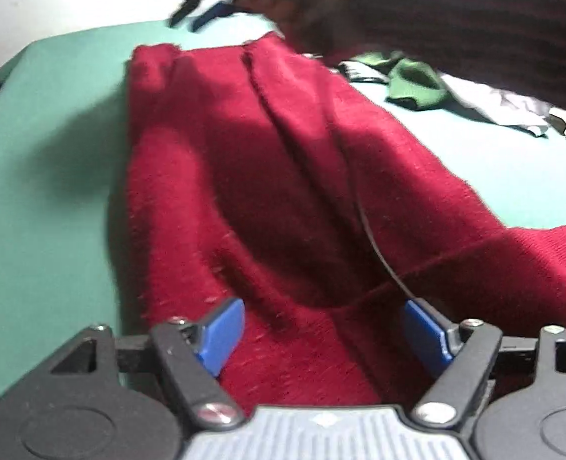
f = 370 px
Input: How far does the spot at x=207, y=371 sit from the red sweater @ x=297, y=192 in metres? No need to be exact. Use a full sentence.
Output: The red sweater @ x=297, y=192 and the spot at x=207, y=371 are 0.20 metres apart.
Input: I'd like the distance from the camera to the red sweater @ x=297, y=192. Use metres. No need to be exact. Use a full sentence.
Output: The camera's distance to the red sweater @ x=297, y=192 comes out to 0.27 metres.
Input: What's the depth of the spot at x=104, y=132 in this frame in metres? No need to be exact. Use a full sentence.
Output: The depth of the spot at x=104, y=132 is 0.32 metres.
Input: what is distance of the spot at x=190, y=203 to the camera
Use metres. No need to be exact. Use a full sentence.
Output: The distance from the camera to the spot at x=190, y=203 is 0.23 metres.
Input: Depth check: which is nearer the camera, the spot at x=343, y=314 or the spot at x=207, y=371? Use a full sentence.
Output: Of the two, the spot at x=343, y=314 and the spot at x=207, y=371, the one nearest the camera is the spot at x=207, y=371.
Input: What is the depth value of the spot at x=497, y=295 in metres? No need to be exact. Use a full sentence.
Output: The camera sees the spot at x=497, y=295 at a depth of 0.20 metres.
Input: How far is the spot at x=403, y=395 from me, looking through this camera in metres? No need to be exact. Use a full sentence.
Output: The spot at x=403, y=395 lies at roughly 0.17 metres from the camera.
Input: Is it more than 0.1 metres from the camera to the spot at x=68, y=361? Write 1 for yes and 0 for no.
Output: 0
